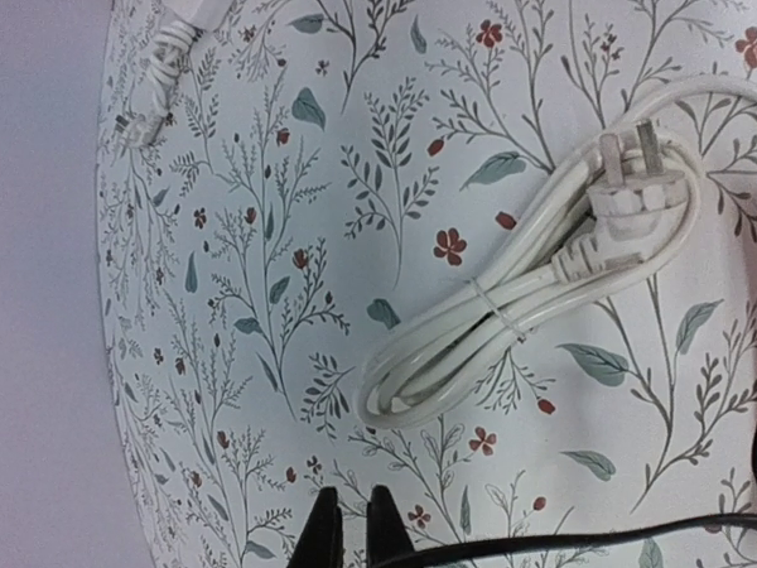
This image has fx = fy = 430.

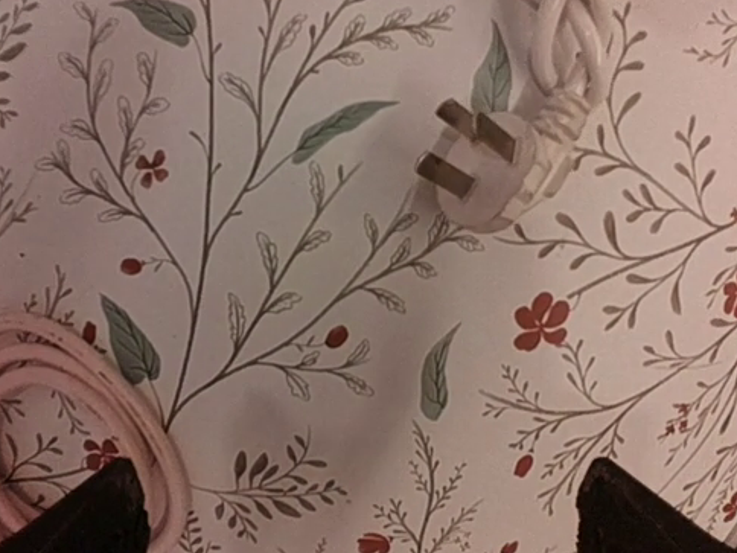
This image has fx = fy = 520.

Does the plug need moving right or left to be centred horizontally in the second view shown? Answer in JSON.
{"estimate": "left"}
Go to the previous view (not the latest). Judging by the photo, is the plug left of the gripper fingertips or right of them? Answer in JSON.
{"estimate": "right"}
